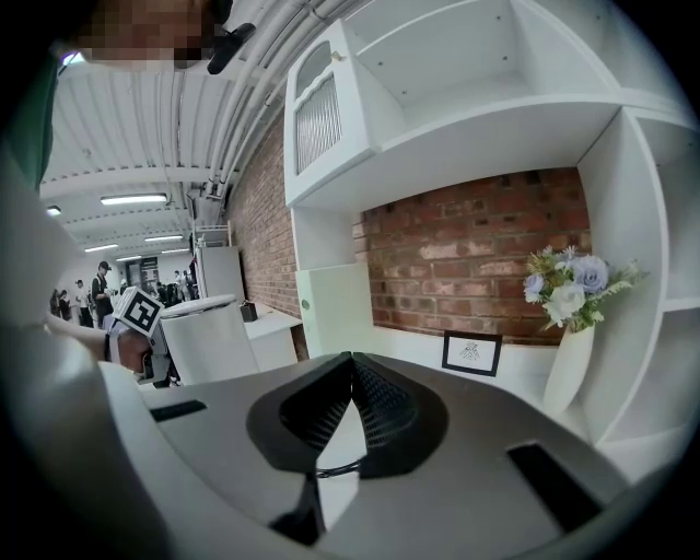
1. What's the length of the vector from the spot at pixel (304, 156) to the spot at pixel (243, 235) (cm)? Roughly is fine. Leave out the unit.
222
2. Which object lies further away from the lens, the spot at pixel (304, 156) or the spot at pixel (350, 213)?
spot at pixel (350, 213)
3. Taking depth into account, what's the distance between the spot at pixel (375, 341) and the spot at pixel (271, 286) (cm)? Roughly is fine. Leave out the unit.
123
